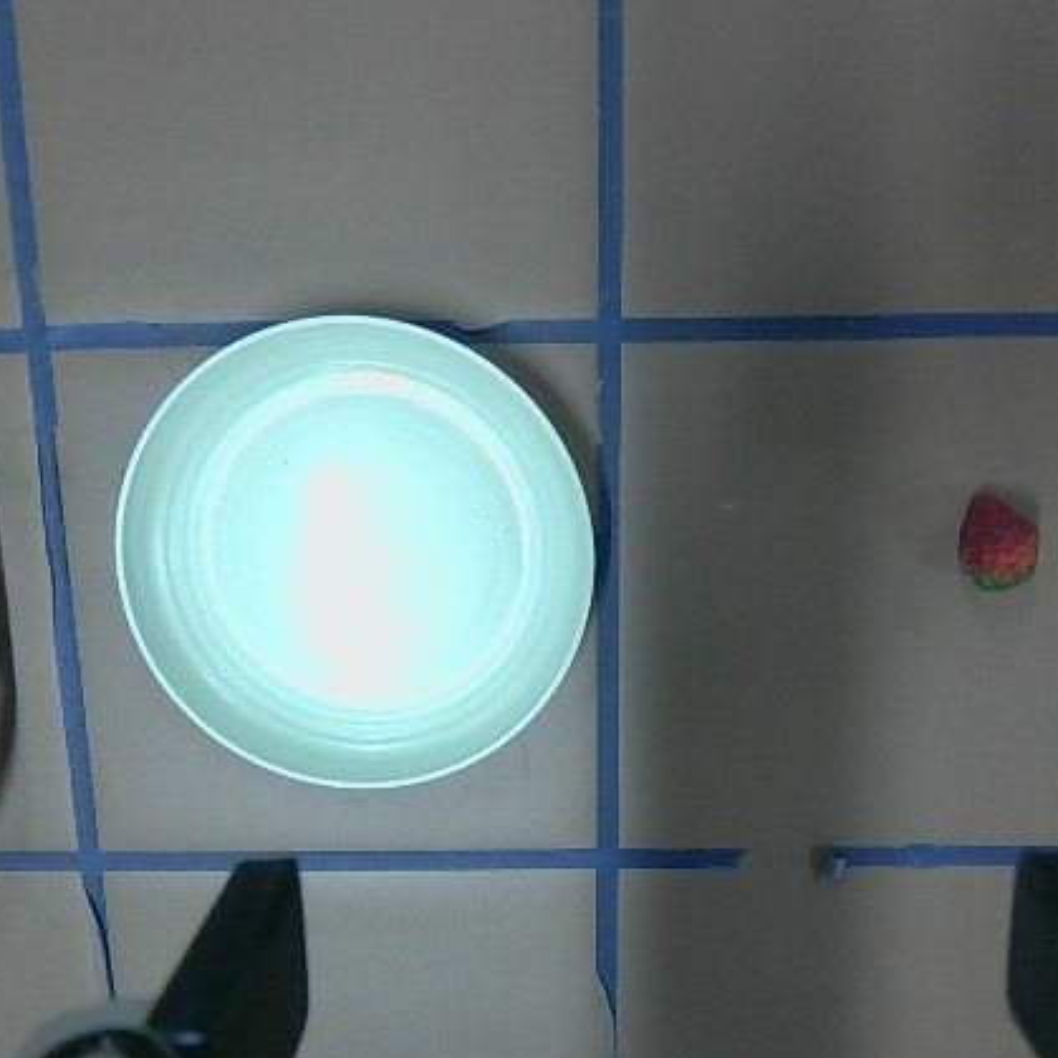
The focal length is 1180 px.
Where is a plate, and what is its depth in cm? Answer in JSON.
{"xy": [357, 554], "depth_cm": 50.0}
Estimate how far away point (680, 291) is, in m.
0.479
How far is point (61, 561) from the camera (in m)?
0.507
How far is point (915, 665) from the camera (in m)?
0.516
